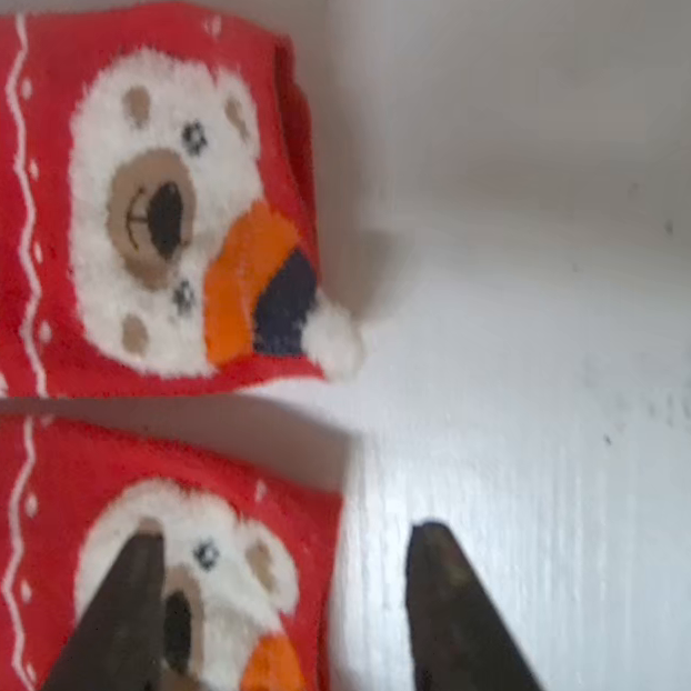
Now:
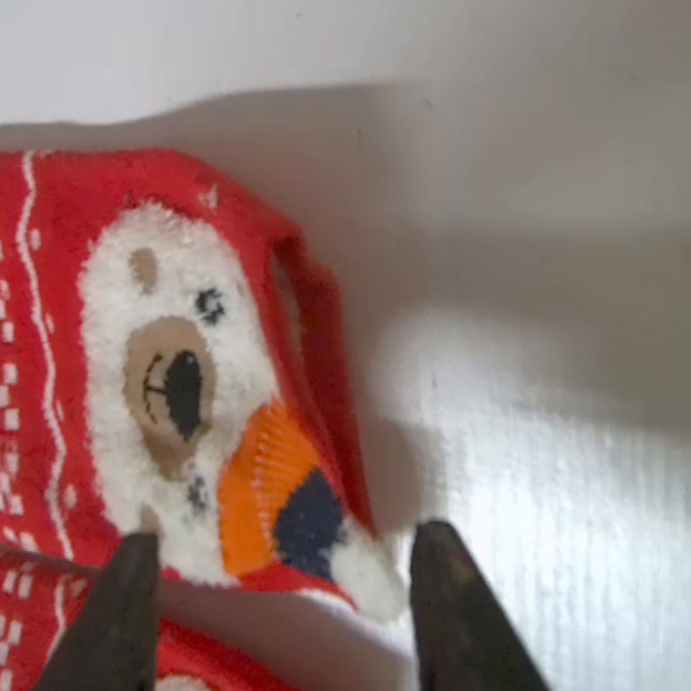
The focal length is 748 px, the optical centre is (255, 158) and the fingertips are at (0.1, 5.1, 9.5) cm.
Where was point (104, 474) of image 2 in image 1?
[85, 300]
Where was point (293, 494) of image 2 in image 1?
[272, 278]
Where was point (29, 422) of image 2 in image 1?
[4, 268]
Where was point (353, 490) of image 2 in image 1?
[322, 270]
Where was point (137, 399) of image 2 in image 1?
[119, 230]
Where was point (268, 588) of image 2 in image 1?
[242, 380]
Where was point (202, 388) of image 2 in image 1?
[183, 212]
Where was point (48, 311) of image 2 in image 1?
[33, 158]
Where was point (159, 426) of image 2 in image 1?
[140, 251]
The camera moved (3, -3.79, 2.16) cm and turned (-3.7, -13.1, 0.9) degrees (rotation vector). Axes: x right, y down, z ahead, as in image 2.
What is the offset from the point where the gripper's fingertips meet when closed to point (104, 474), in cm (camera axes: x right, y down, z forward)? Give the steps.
In image 1: (85, 300)
Lens distortion: small
Corrected for the turn = (85, 300) rotated by (3.7, 13.1, -0.9) degrees = (261, 249)
Parallax in y = 249 - 474 = -225 px
Pixels from centre = 249 - 158 = 91 px
Depth = (focal length · move down - pixels from centre · move ahead) / parallax = (748 · (-3.79) - 91 · 2.16) / (-225) = (-2834.92 - 196.56) / (-225) = -3031.48 / (-225) = 13.5 cm
Right of the camera ≈ -2.7 cm
Down from the camera ≈ 5.3 cm
Offset = (right, down, depth) - fingertips = (-2.7, 5.3, 13.5) - (0.1, 5.1, 9.5) = (-2.8, 0.2, 4.0) cm
Between the fingers? no
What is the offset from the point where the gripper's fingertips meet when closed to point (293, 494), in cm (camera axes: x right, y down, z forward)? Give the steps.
In image 1: (272, 278)
Lens distortion: small
Corrected for the turn = (272, 278) rotated by (3.7, 13.1, -0.9) degrees = (448, 230)
Parallax in y = 230 - 494 = -264 px
Pixels from centre = 230 - 158 = 72 px
Depth = (focal length · move down - pixels from centre · move ahead) / parallax = (748 · (-3.79) - 72 · 2.16) / (-264) = (-2834.92 - 155.52) / (-264) = -2990.44 / (-264) = 11.3 cm
Right of the camera ≈ 0.6 cm
Down from the camera ≈ 4.7 cm
Offset = (right, down, depth) - fingertips = (0.6, 4.7, 11.3) - (0.1, 5.1, 9.5) = (0.5, -0.4, 1.8) cm
Between the fingers? no
